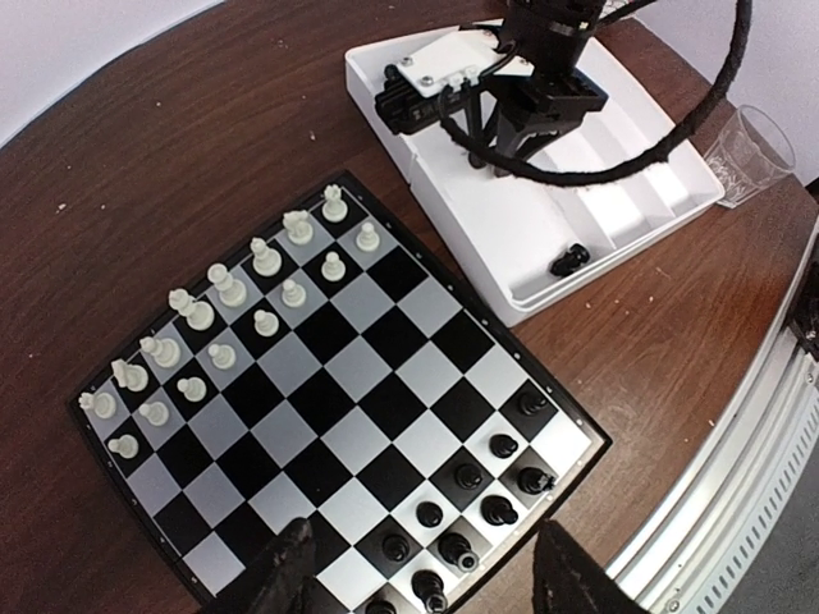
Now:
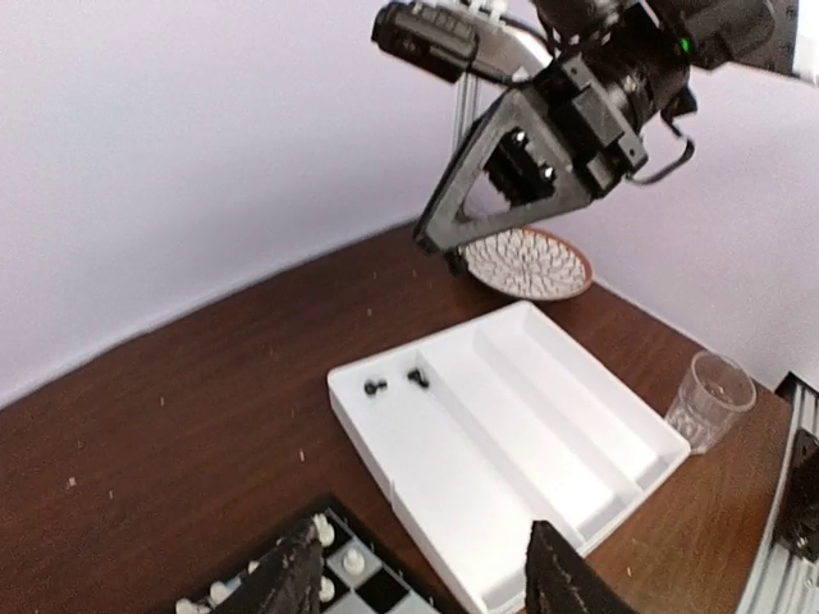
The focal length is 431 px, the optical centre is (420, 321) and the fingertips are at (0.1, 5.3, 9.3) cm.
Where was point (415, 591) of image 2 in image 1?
[433, 276]
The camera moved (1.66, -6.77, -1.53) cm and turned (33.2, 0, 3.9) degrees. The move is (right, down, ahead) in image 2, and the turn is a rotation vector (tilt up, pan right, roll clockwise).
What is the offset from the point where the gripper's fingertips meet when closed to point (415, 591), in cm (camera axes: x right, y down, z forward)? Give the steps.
Match in image 1: (433, 276)
Lens distortion: too large to triangulate
Depth by eye ≈ 28.0 cm
Right of the camera ≈ -0.4 cm
Down from the camera ≈ 20.3 cm
From the fingertips = (right, down, depth) − fingertips = (-0.4, 20.3, 28.0) − (0.1, 5.3, 9.3) = (-0.5, 15.0, 18.7) cm
Between the fingers? no
